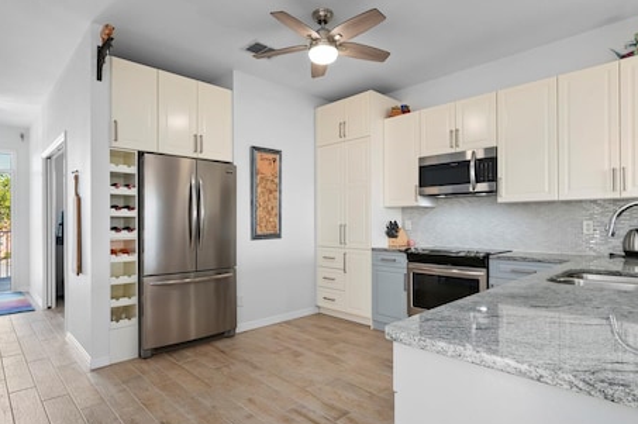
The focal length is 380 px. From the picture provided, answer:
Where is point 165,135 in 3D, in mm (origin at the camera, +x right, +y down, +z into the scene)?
(-1384, -679, 3400)

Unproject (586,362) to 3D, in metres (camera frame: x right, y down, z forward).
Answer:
(0.51, 0.29, 0.73)

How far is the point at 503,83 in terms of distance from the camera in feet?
12.4

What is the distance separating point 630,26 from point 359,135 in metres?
2.40

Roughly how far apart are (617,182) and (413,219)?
1.97 metres

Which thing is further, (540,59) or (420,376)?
(540,59)

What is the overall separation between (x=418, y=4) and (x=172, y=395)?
3.25 meters

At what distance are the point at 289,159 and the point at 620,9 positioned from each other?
313cm

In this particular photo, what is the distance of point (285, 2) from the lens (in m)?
2.75

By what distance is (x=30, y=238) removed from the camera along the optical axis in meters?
5.93

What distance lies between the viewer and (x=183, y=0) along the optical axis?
8.97ft

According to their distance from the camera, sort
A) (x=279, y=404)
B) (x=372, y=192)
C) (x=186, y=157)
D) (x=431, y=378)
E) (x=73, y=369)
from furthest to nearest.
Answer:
1. (x=372, y=192)
2. (x=186, y=157)
3. (x=73, y=369)
4. (x=279, y=404)
5. (x=431, y=378)

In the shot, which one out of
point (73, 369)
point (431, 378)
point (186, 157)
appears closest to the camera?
point (431, 378)

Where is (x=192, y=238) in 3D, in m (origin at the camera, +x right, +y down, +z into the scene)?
(-1.17, 0.25, 3.44)

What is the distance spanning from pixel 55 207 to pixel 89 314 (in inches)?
104

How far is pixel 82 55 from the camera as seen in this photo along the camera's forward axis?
10.5ft

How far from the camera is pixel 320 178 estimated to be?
465 cm

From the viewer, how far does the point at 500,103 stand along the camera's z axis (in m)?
3.44

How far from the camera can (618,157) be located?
285 cm

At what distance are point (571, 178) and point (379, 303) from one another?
6.75ft

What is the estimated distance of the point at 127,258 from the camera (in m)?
3.17

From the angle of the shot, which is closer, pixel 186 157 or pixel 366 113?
pixel 186 157

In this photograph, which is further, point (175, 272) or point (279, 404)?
point (175, 272)
